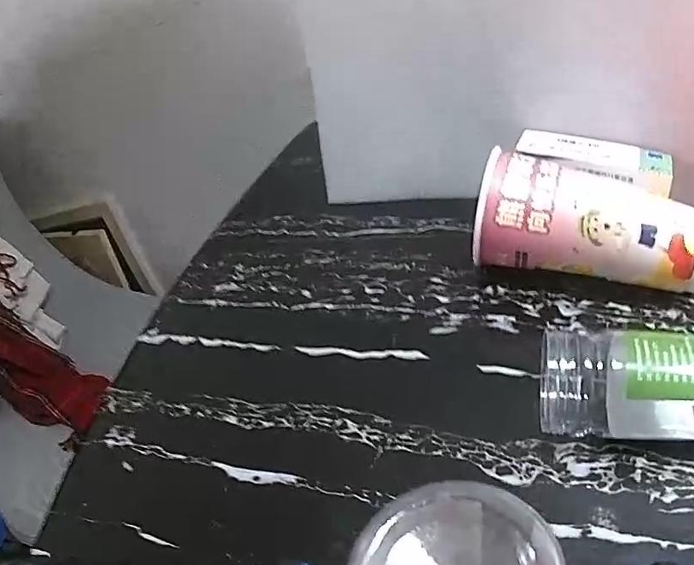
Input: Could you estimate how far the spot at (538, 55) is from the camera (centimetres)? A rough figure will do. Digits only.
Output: 35
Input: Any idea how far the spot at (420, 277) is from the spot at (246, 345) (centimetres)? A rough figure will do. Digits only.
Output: 14
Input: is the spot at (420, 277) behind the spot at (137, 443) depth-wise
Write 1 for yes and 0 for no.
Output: 1
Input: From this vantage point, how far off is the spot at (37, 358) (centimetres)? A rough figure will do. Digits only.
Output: 77
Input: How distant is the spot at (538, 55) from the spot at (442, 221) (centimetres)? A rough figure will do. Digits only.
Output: 16
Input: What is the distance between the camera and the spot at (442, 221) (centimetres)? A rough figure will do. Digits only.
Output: 45
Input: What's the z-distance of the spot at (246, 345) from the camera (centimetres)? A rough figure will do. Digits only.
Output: 38
